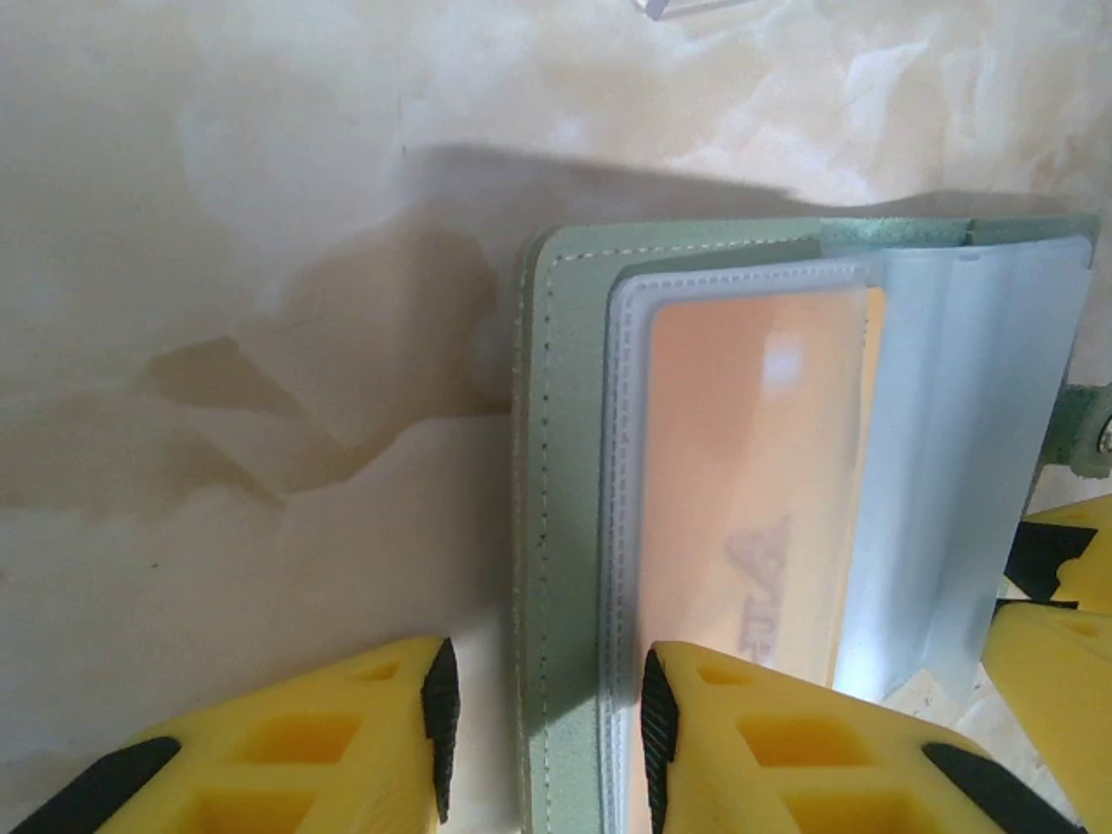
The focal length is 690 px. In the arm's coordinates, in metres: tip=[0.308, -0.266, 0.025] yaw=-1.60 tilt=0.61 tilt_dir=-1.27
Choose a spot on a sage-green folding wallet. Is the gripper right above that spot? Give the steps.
Sage-green folding wallet: at (782, 417)
Spot straight below the gripper: (550, 672)
Error right in the image ≈ 0.042 m
Error up in the image ≈ 0.030 m
Image right, in the arm's axes = (cos(yaw), sin(yaw)) = (cos(-1.60), sin(-1.60)) = (-0.029, -1.000)
Image up, in the arm's axes = (-sin(yaw), cos(yaw)) = (1.000, -0.029)
Move = error right · image right + error up · image up = 0.042 · (-0.029, -1.000) + 0.030 · (1.000, -0.029) = (0.029, -0.043) m
Target = tip + move = (0.308, -0.266) + (0.029, -0.043) = (0.337, -0.309) m
Distance to move = √(0.029² + (-0.043)²) = 0.052 m
Lined up (within 0.02 m)? 0.052 ≥ 0.02, so no
